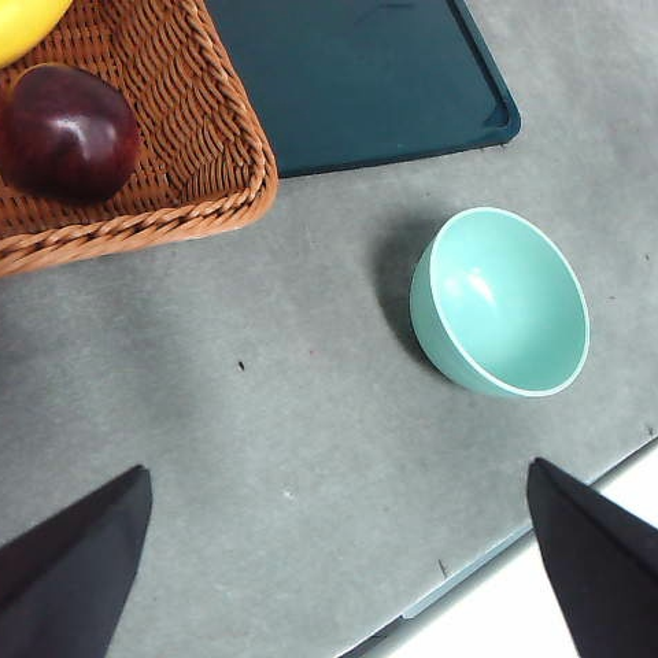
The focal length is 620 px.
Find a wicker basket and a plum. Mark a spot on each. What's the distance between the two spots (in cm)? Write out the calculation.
Wicker basket: at (202, 178), depth: about 32.8 cm
Plum: at (66, 133), depth: about 26.2 cm
Difference across the image: about 4.2 cm
Depth difference = 32.8 - 26.2 = 6.6 cm
Straight-line distance = sqrt(difference across the image^2 + depth difference^2) = sqrt(4.2^2 + 6.6^2) = 7.8 cm
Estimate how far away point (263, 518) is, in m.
0.31
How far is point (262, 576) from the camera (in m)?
0.30
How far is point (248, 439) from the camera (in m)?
0.32
